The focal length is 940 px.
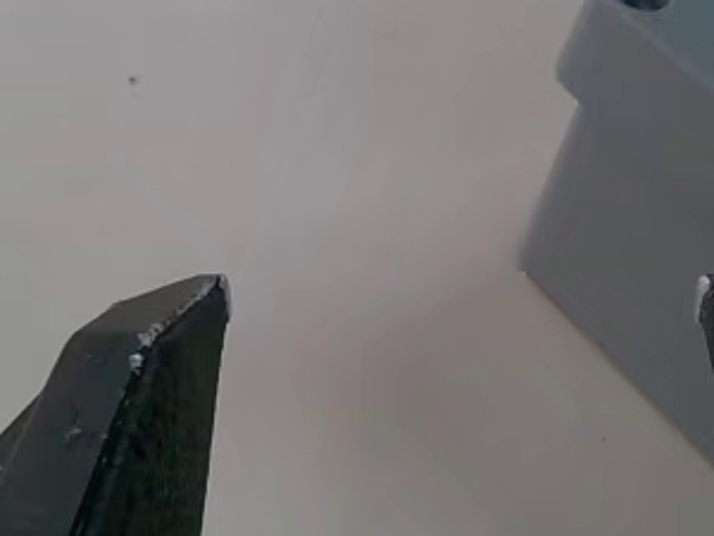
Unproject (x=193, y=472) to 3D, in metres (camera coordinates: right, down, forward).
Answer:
(-0.014, 0.018, 0.083)

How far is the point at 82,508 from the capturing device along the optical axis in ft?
0.195

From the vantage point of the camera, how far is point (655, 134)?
105 millimetres

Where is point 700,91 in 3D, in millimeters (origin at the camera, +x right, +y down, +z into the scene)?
(36, -19, 96)

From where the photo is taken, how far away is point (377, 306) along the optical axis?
143 millimetres

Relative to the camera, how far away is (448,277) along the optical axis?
147mm

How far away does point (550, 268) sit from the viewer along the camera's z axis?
13.8 centimetres

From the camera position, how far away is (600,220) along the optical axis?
0.122 metres

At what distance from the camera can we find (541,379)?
0.140 m

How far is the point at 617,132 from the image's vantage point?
0.361 ft

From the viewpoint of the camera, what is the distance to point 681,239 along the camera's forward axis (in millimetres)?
112

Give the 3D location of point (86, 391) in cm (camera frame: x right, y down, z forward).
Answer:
(-1.9, 0.9, 6.8)
